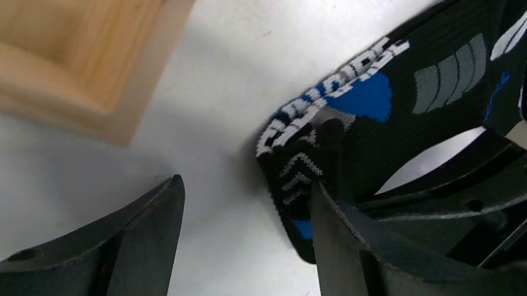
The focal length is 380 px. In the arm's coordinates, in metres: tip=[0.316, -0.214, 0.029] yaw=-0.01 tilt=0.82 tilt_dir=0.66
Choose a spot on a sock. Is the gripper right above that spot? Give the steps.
Sock: at (441, 77)
Where the gripper would land: (218, 170)
Error right in the picture ≈ 0.134 m
Error up in the picture ≈ 0.025 m
Picture right, in the arm's axes = (cos(yaw), sin(yaw)) = (cos(-0.01), sin(-0.01)) = (1.000, -0.010)
Picture up, in the arm's axes = (-sin(yaw), cos(yaw)) = (0.010, 1.000)
Move = error right * picture right + error up * picture up = 0.134 * (1.000, -0.010) + 0.025 * (0.010, 1.000) = (0.134, 0.024) m
Goal = tip + move = (0.316, -0.214) + (0.134, 0.024) = (0.450, -0.190) m
Distance to move = sqrt(0.134^2 + 0.024^2) = 0.136 m
Lined up (within 0.02 m)? 0.136 >= 0.02, so no
